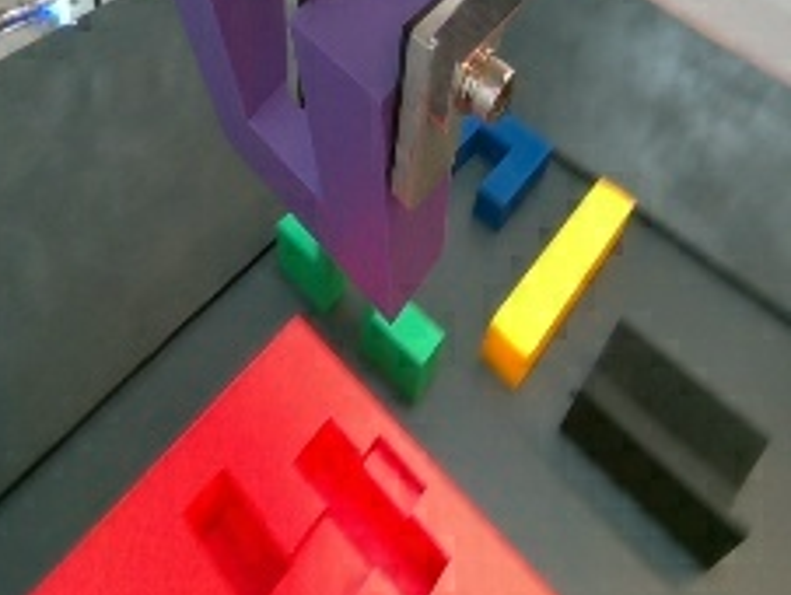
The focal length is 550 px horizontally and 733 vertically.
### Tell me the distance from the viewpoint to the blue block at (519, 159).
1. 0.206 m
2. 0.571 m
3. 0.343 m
2

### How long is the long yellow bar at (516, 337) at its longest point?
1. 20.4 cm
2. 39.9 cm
1

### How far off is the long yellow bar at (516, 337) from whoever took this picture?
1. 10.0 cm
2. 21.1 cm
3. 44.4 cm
3

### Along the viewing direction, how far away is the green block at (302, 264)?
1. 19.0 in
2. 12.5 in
1

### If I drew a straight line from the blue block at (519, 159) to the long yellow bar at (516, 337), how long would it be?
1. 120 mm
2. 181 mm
2

